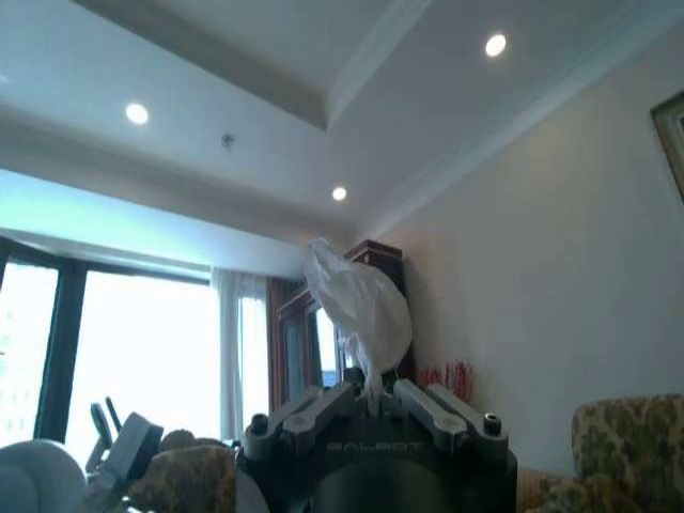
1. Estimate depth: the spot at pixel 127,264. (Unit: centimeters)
The depth is 371.2 cm.
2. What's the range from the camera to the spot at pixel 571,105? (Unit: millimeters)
I'd estimate 2135 mm.
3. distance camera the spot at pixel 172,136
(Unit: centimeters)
Roughly 236.3 cm.
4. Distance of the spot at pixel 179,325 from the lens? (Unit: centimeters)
392.1 cm.
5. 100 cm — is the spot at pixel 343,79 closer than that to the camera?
nope
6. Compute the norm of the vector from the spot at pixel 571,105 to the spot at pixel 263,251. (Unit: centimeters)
I'd say 263.7 cm.
